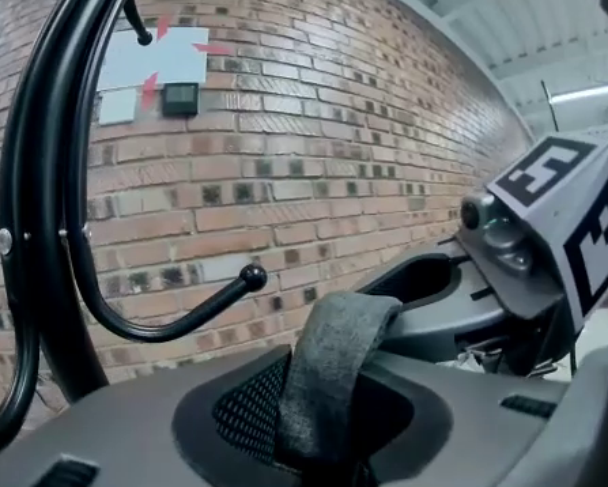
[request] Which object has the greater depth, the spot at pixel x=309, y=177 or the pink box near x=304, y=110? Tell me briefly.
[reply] There isn't a pink box in this view.
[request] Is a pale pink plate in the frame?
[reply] No
